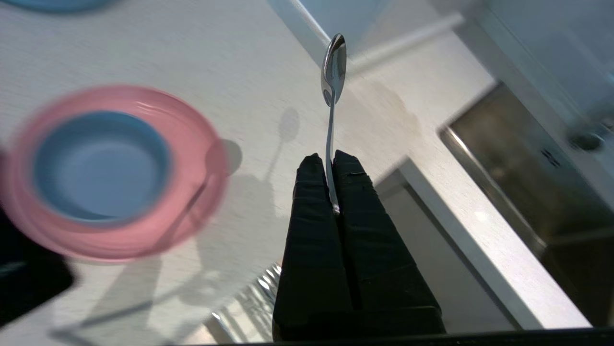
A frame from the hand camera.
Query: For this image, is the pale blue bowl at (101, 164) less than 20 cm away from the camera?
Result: No
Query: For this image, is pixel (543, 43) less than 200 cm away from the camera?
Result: Yes
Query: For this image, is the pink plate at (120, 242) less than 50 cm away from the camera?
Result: Yes
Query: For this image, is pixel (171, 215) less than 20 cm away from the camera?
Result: No
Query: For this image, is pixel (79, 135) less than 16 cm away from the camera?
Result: No
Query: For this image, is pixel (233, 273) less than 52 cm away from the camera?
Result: Yes
